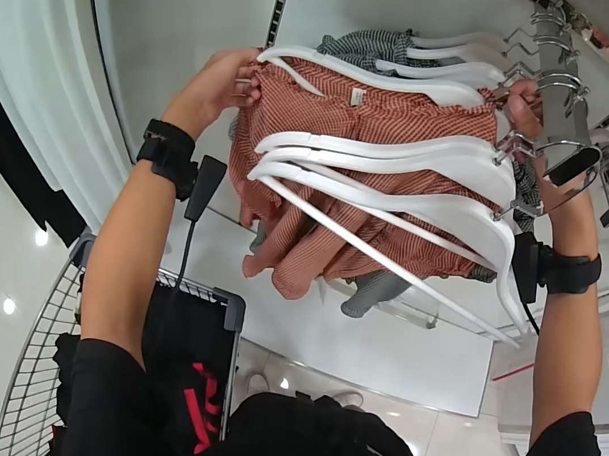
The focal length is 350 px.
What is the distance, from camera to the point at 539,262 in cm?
27.8

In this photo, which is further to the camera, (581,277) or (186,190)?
(186,190)

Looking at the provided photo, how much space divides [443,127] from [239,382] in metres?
1.241

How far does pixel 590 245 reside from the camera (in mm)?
232

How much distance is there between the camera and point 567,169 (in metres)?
0.151

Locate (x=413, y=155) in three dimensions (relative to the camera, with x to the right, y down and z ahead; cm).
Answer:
(9.4, -6.3, 28.6)

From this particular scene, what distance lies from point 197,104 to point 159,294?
480 mm

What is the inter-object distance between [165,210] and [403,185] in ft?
0.886

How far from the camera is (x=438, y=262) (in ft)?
1.527

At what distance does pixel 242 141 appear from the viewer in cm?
47.1

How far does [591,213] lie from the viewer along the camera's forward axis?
0.231 metres

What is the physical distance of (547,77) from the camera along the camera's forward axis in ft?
0.602

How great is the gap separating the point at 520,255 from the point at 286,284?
1.534 feet

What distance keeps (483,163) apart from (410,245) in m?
0.221

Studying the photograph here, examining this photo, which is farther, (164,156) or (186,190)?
(186,190)

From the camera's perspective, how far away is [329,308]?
1.226 m

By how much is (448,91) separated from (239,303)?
480mm

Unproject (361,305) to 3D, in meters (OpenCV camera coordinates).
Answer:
(0.124, 0.175, 0.763)

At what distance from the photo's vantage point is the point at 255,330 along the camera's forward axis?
1203 mm

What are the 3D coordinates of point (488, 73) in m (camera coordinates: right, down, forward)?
(0.193, -0.167, 0.310)
